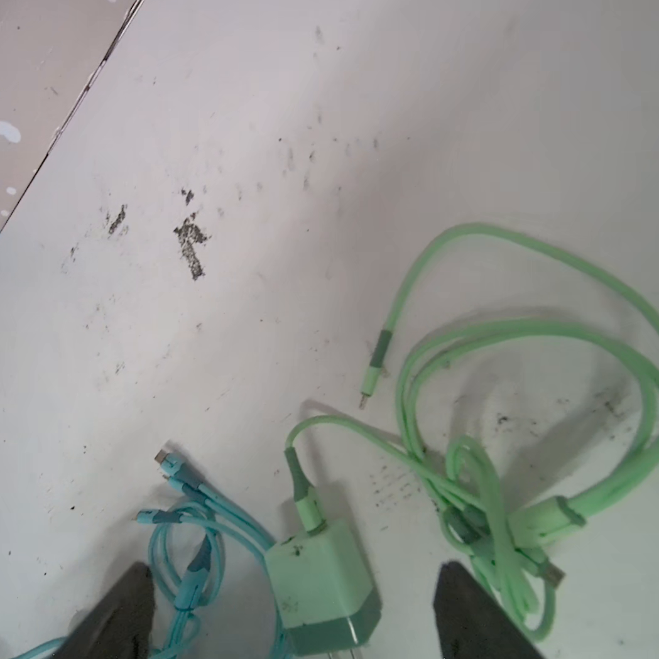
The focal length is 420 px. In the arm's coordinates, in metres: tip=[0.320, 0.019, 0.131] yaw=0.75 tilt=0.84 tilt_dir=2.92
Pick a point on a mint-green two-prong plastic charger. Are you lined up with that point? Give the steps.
Mint-green two-prong plastic charger: pixel (323, 591)
Going straight down, the gripper lands at: (433, 503)
Error right in the image ≈ -0.045 m
Error up in the image ≈ -0.035 m
Image right, in the arm's axes = (cos(yaw), sin(yaw)) = (cos(0.75), sin(0.75)) = (0.732, 0.682)
Image up, in the arm's axes = (-sin(yaw), cos(yaw)) = (-0.682, 0.732)
Move = error right * image right + error up * image up = -0.045 * (0.732, 0.682) + (-0.035) * (-0.682, 0.732) = (-0.009, -0.056) m
Goal = tip + move = (0.320, 0.019) + (-0.009, -0.056) = (0.311, -0.037) m
Distance to move = sqrt((-0.009)^2 + (-0.056)^2) = 0.057 m
Lined up (within 0.02 m)? 0.057 >= 0.02, so no
